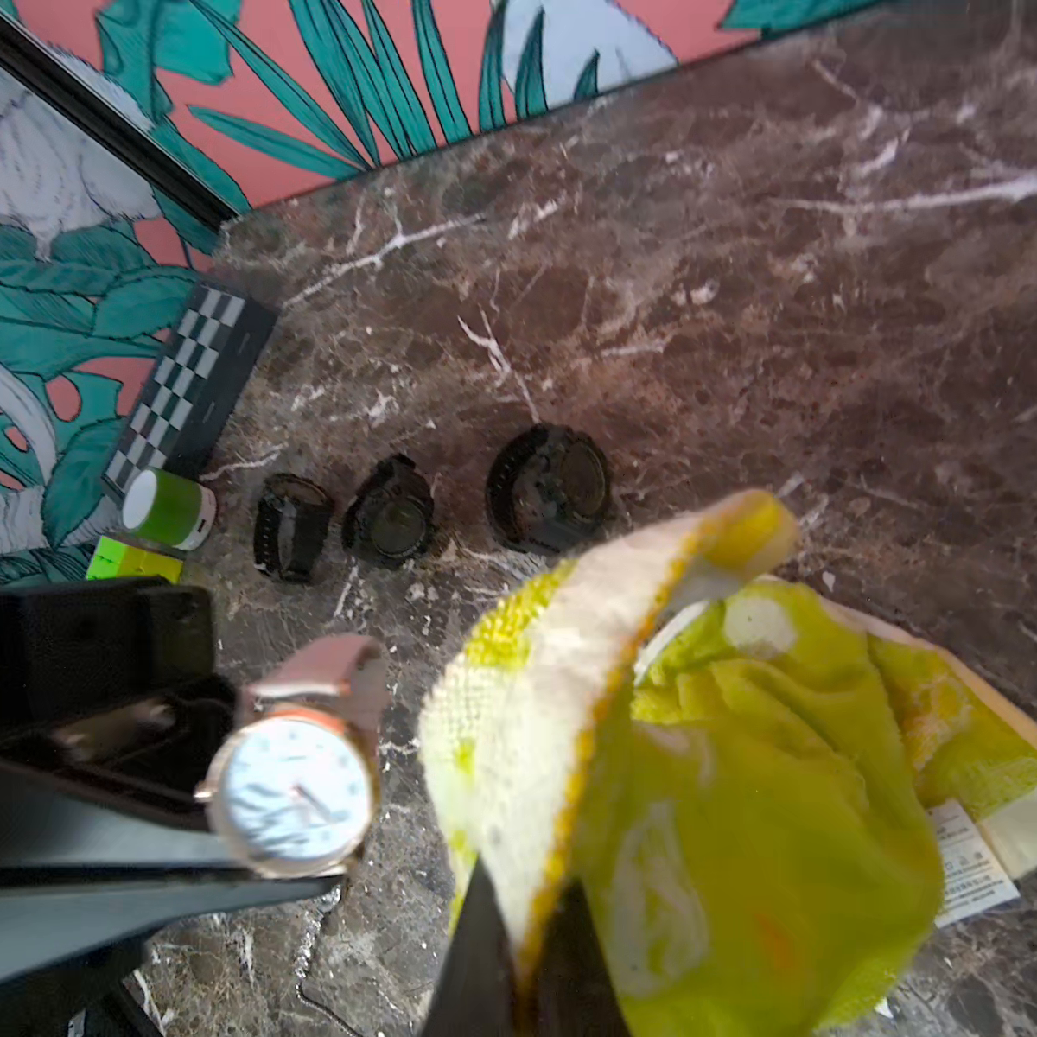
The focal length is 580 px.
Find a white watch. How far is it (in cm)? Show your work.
Pixel: (290, 790)
Endpoints: (241, 720), (377, 785)
Span in pixels = √((377 − 241)² + (785 − 720)²) = 151 px
Physical span ≈ 2.7 cm
Distance from the camera = focal length × physical span / span in pixels = 580 × 2.7 / 151 = 10.4 cm
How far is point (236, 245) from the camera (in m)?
0.703
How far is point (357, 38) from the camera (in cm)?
49.1
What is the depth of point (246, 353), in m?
0.592
